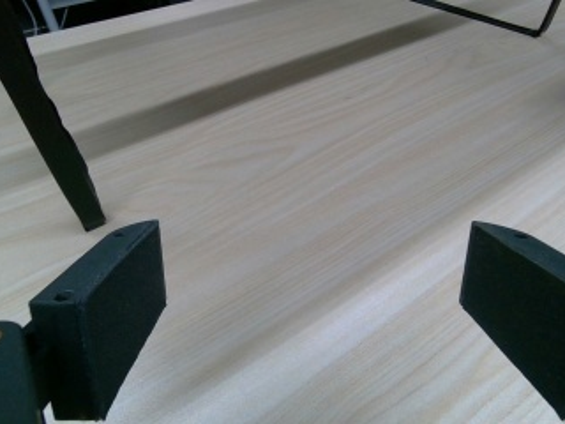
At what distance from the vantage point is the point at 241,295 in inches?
7.26

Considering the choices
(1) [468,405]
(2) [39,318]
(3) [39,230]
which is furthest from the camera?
(3) [39,230]

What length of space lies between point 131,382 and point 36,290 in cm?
7.4

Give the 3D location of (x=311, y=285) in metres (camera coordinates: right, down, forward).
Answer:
(0.014, 0.036, 0.188)

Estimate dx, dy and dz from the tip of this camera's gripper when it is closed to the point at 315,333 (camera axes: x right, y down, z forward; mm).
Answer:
(6, 46, 57)

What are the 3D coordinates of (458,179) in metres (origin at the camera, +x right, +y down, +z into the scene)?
(0.109, -0.020, 0.240)

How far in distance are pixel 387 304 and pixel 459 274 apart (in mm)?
42

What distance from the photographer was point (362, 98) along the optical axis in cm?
30.8

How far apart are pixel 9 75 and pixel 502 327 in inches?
7.40

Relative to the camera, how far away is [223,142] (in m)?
0.270

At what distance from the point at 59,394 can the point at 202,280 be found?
0.121 meters

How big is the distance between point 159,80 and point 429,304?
0.282 metres

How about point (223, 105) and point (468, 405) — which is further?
point (223, 105)

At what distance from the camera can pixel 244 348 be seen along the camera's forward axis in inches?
6.53

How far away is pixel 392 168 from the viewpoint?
0.247m

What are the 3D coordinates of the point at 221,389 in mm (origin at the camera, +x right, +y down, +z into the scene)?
(-25, 72, 154)

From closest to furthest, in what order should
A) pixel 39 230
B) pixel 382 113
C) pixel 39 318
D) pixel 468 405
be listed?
pixel 39 318 < pixel 468 405 < pixel 39 230 < pixel 382 113

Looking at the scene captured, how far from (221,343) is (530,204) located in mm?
191

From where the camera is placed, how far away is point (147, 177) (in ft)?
0.804

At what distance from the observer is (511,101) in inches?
11.88

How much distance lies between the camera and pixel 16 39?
14.4 centimetres

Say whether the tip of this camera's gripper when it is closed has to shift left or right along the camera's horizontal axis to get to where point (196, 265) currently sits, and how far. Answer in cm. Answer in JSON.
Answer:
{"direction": "left", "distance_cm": 5.3}

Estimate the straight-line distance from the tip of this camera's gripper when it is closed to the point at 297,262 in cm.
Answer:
8.6

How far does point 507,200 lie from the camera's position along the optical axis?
0.742 feet

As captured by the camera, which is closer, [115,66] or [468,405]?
[468,405]

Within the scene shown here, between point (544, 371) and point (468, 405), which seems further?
point (468, 405)

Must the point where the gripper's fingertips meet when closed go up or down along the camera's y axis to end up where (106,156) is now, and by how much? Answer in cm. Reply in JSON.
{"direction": "up", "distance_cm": 4.6}
